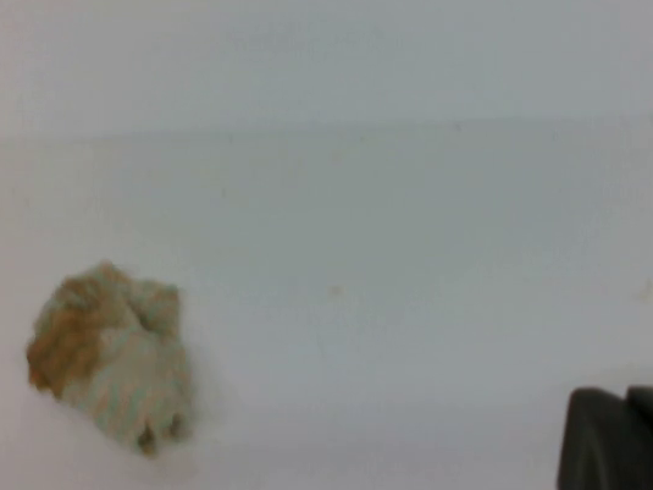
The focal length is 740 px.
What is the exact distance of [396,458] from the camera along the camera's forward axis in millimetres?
361

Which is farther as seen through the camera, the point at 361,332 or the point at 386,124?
the point at 386,124

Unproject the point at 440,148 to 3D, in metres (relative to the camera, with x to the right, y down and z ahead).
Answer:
(0.093, -0.079, 0.602)

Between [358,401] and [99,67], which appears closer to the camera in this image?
[358,401]

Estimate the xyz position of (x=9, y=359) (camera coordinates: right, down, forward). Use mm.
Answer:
(-179, 65, 418)

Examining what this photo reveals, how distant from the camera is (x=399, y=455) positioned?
363 mm

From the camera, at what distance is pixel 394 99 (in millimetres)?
603

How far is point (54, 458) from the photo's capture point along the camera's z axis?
36.4 centimetres

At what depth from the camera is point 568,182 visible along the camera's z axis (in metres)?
0.562

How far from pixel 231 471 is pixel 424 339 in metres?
0.135

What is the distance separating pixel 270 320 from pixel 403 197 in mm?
159

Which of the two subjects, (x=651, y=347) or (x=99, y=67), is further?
(x=99, y=67)

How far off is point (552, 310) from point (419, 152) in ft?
0.661

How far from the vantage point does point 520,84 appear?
592 mm

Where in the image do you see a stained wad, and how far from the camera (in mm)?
(111, 353), 375 mm

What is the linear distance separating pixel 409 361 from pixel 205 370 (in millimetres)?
114

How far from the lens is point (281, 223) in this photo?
0.525 metres

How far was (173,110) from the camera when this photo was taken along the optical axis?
620mm
